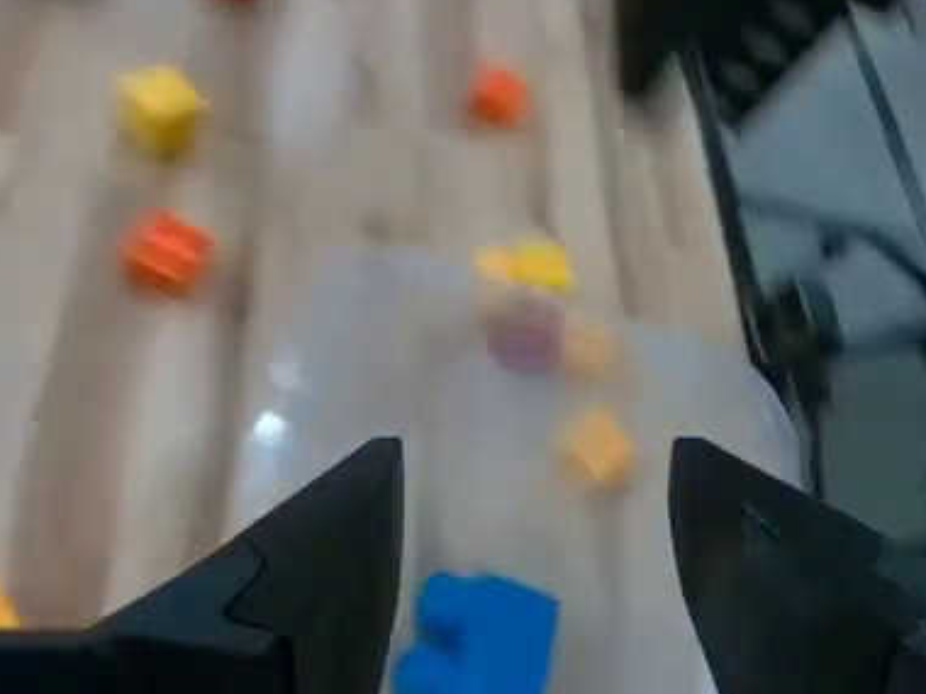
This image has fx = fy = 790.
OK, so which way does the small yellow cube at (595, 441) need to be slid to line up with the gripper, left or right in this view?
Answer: left
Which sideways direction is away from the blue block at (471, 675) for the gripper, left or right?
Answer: right
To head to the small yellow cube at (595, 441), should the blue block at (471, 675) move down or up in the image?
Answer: up
